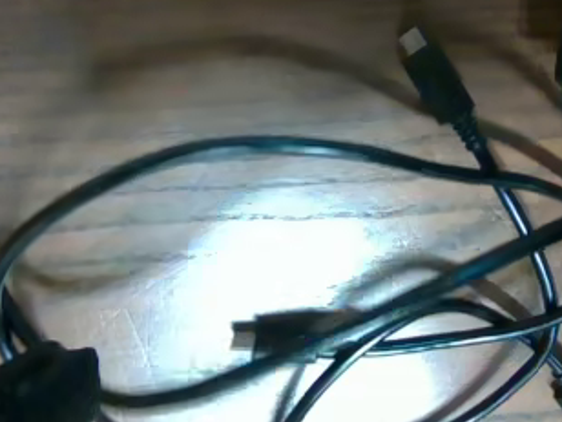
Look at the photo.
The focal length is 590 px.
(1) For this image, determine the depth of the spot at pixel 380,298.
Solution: 17.8cm.
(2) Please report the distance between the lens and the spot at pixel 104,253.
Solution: Maybe 17.2cm.
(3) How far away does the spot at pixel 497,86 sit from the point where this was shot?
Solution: 16.0cm.
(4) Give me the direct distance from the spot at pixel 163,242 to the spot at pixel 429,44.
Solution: I'd say 9.1cm.
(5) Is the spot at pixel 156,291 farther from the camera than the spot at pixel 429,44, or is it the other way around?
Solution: The spot at pixel 156,291 is the more distant one.
